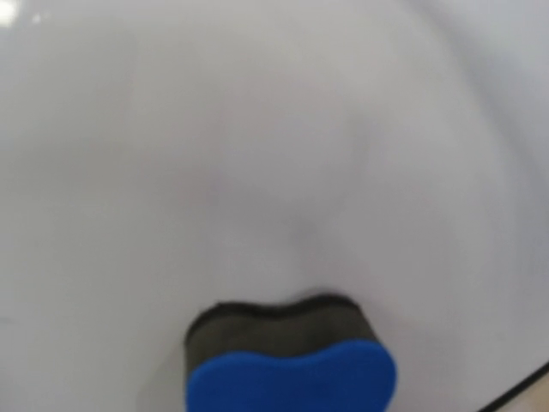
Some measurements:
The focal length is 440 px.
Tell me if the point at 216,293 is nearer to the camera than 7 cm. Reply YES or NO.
NO.
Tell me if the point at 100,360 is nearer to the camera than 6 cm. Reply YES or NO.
NO.
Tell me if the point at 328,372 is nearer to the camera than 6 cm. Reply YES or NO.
NO.
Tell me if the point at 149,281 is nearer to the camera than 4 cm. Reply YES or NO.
NO.
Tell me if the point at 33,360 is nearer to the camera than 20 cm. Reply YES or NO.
YES.
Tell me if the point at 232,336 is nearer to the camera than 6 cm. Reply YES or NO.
NO.
